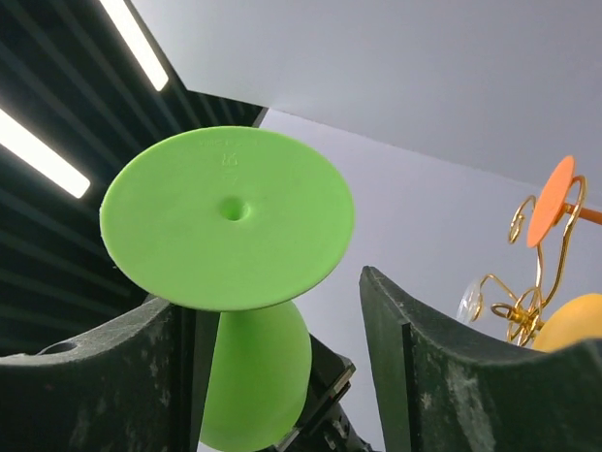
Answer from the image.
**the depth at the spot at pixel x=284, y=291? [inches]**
3.8 inches.

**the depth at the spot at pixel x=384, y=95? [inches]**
31.9 inches.

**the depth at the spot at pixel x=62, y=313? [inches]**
87.8 inches.

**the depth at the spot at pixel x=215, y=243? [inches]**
4.1 inches.

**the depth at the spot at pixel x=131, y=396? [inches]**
2.7 inches.

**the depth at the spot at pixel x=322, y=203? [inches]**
4.5 inches.

